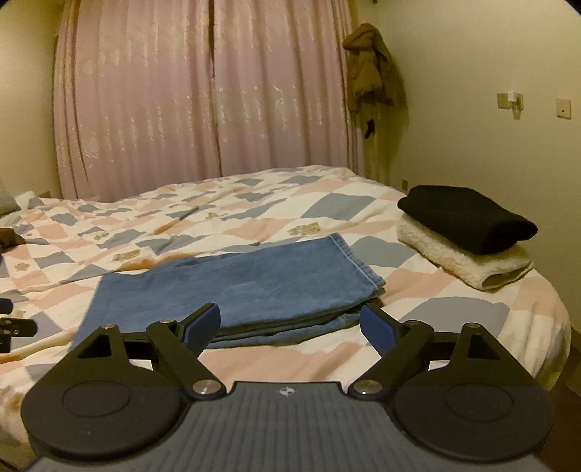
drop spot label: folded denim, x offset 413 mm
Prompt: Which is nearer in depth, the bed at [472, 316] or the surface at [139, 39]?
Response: The bed at [472, 316] is the nearer one.

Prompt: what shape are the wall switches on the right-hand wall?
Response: They're small and roughly rectangular.

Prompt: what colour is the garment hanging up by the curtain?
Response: Brown

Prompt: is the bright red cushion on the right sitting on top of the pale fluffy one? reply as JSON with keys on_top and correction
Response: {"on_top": true, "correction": "the cushion-like item on top is black, not bright red"}

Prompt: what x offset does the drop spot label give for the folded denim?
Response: The label gives an x offset of 413 mm.

